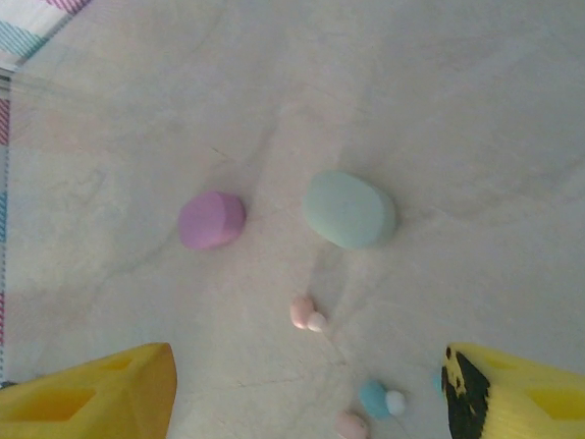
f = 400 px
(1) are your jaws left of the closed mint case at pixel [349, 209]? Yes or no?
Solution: yes
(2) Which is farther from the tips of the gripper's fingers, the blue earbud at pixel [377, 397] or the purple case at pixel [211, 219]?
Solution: purple case
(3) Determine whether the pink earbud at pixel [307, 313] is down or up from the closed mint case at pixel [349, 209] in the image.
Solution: down
